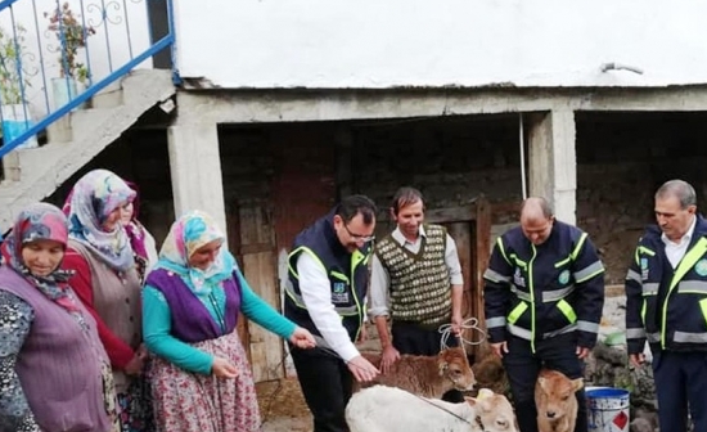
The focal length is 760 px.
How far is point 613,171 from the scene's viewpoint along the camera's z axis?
8722 mm

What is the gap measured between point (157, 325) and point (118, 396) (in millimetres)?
439

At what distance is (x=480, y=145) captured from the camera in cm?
824

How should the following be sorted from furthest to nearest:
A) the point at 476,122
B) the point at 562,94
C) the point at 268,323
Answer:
the point at 476,122, the point at 562,94, the point at 268,323

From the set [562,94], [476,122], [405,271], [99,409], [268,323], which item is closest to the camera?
[99,409]

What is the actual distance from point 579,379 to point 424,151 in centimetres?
405

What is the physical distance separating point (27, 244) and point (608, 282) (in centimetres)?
720

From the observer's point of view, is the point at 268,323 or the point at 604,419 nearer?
the point at 268,323

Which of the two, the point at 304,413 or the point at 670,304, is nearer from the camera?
the point at 670,304

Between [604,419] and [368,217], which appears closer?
[368,217]

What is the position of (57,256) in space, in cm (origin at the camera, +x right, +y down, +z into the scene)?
(-112, 15, 293)

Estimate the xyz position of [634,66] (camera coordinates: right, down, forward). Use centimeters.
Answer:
(237, -126, 637)

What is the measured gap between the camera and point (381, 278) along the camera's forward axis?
487cm

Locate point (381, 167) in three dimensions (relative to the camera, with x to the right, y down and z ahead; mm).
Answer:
(288, -498, 7885)

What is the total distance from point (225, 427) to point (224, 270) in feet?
2.43

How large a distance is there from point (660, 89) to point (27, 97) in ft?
17.1

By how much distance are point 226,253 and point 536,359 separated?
2.05 m

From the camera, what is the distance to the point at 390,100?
19.1ft

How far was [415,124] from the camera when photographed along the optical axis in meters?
7.96

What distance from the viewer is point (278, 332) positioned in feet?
12.3

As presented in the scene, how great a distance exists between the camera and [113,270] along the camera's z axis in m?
3.46

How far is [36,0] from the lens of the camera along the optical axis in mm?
5865

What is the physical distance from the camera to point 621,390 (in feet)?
17.6
